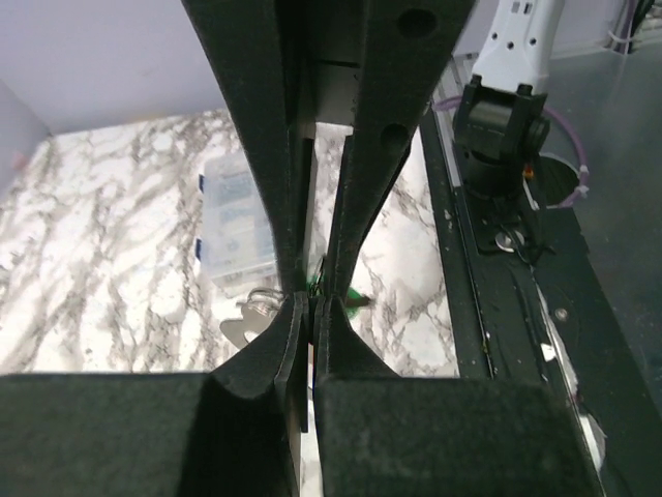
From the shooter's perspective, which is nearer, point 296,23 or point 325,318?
point 296,23

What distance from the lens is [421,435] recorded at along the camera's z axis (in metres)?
0.031

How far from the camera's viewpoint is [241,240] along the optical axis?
1.640 ft

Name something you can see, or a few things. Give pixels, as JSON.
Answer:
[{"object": "clear plastic box", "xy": [236, 222]}]

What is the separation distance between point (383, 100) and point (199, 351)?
41.1 cm

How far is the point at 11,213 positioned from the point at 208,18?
76.8cm

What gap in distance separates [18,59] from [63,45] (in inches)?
3.71

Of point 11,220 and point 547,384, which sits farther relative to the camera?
point 11,220

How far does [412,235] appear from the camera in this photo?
0.492m

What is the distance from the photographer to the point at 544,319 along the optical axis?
402 mm

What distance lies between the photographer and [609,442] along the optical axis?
0.330 metres

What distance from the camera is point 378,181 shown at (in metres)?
0.118

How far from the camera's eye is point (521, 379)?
0.376 meters

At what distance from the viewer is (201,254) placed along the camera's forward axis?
1.561 ft

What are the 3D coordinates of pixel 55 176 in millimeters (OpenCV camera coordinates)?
(-490, -135, 703)

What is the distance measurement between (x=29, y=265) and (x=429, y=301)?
0.563 meters

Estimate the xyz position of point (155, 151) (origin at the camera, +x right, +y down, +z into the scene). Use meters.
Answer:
(-0.307, -0.174, 0.691)

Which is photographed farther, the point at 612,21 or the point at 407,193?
the point at 612,21
